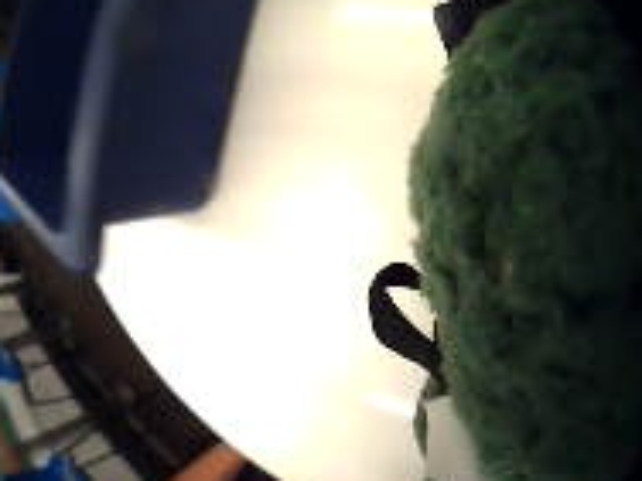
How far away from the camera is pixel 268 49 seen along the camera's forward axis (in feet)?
0.50

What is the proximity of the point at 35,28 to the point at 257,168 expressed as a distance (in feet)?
0.85

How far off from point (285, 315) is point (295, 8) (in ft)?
0.68

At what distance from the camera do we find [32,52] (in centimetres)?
10.2

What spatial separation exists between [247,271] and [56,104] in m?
0.25

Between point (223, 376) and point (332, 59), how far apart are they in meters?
0.25

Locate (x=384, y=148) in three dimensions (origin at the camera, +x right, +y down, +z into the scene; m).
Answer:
(0.038, -0.049, 0.154)

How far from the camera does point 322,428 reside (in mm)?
187

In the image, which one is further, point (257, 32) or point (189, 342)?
point (189, 342)

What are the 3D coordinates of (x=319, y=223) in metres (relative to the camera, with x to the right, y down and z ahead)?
(-0.001, -0.010, 0.169)

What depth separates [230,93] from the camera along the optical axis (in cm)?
15.4

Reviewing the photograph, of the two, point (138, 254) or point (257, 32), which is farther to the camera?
point (138, 254)

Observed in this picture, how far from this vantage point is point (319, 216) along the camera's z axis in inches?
6.62

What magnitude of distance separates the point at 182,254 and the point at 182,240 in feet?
0.04

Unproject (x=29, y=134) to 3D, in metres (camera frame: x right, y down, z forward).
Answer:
(-0.259, -0.102, 0.129)

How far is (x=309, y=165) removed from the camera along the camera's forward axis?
0.16 meters

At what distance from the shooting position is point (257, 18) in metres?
0.15

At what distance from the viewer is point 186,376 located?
8.59 inches

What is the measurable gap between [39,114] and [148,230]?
0.17 metres

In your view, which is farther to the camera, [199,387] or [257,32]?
[199,387]

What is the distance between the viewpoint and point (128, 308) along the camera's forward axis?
0.23 m
